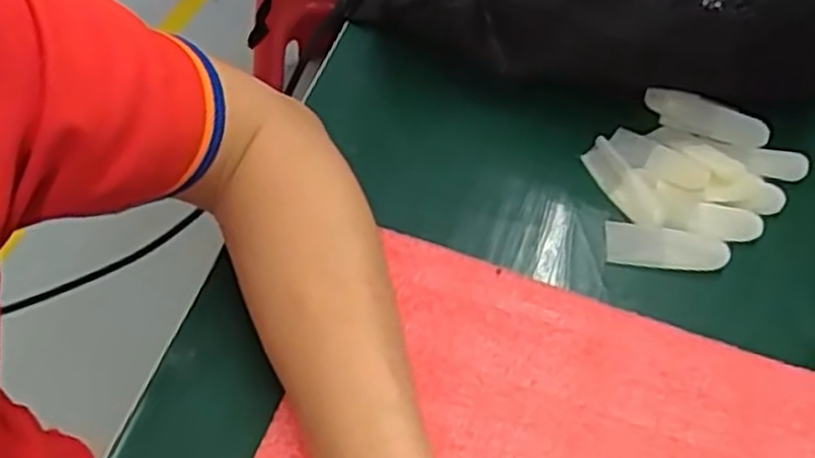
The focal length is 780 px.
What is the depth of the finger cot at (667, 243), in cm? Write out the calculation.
Edges: (605, 242), (731, 255)
Actual size ≈ 6.2 cm
Size in pixels = √((731 - 605)² + (255 - 242)²) = 127 px
Distance from the camera = focal length · actual size / size in pixels = 780 · 6.2 / 127 = 38.1 cm
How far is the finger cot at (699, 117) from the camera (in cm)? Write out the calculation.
Edges: (644, 100), (769, 136)
Actual size ≈ 7.3 cm
Size in pixels = √((769 - 644)² + (136 - 100)²) = 130 px
Distance from the camera = focal length · actual size / size in pixels = 780 · 7.3 / 130 = 43.8 cm
